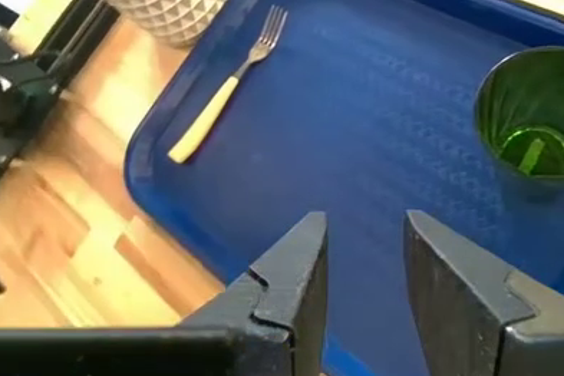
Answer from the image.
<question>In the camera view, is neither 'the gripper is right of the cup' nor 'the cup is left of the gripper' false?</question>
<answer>No.</answer>
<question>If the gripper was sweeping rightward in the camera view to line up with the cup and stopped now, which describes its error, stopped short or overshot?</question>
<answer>Stopped short.</answer>
